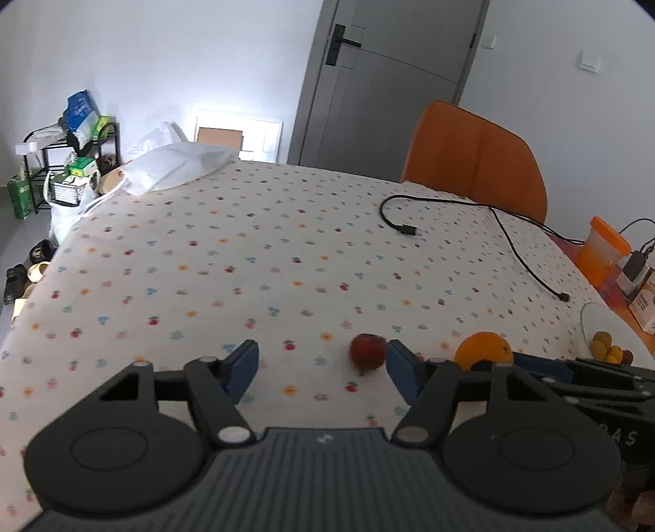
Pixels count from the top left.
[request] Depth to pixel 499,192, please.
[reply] 28.2 inches
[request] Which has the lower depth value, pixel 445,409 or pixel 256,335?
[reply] pixel 445,409
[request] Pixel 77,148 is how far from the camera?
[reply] 43.5 inches
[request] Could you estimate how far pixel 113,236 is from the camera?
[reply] 8.7 inches
